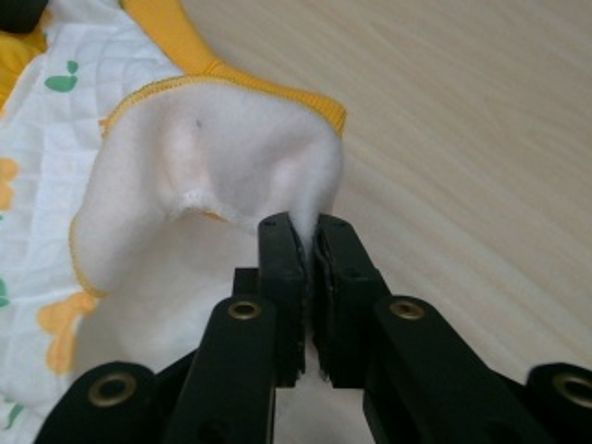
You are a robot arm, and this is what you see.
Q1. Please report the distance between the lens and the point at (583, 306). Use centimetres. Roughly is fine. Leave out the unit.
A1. 17

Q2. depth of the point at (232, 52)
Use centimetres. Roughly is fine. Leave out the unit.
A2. 21

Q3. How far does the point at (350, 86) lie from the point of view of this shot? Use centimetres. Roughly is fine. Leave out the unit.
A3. 21

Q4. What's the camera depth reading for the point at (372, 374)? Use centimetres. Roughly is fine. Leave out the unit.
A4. 7

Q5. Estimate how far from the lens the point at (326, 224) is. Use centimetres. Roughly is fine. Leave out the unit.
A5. 10

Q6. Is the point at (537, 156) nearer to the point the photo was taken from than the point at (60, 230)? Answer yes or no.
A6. No.

